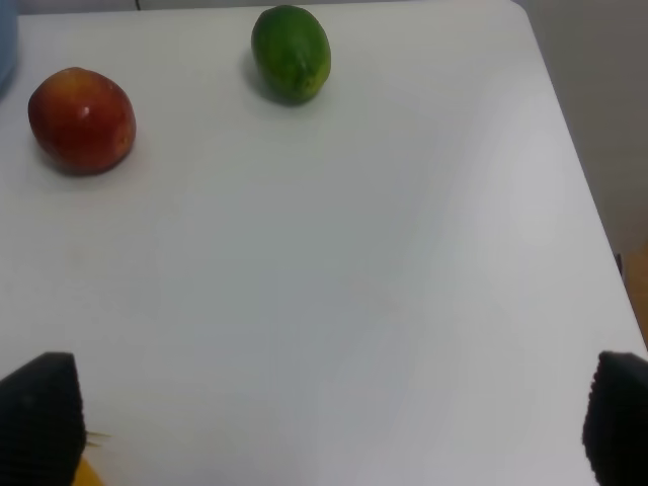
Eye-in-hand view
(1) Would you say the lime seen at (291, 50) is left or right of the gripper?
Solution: Left
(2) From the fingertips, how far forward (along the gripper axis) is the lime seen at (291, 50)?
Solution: 40.4 centimetres
